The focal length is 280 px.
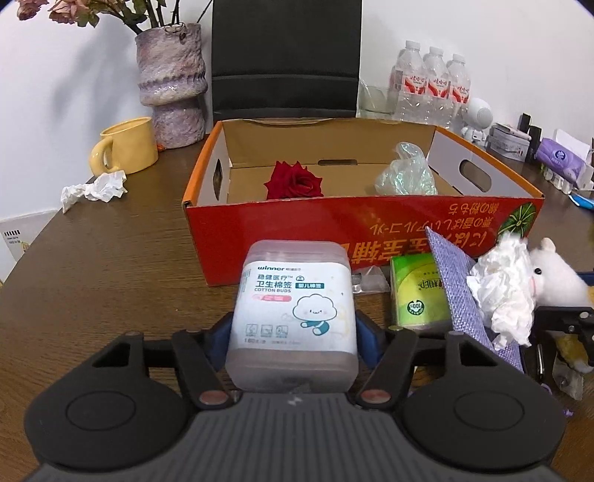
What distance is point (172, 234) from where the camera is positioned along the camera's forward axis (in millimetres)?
256

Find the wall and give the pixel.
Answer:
(74, 92)

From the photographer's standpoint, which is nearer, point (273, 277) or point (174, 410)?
point (174, 410)

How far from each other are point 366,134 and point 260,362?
0.355 meters

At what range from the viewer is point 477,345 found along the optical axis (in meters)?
0.077

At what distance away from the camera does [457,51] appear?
18.02 inches

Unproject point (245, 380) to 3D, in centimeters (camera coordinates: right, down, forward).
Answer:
(-2.3, 6.1, 11.7)

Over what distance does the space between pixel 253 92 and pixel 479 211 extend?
0.401 metres

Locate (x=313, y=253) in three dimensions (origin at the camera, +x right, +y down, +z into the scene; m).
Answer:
(0.010, 0.003, 0.161)

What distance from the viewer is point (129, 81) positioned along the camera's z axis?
1.506 ft

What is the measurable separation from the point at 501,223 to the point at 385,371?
219 millimetres

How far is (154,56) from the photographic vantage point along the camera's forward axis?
1.128 ft

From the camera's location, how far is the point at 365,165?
0.391 meters

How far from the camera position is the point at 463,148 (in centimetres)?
32.1

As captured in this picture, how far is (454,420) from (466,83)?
0.697 meters

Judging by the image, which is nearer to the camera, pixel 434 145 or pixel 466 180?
pixel 466 180

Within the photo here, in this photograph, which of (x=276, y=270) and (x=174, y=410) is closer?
(x=174, y=410)

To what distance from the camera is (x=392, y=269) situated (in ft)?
0.642
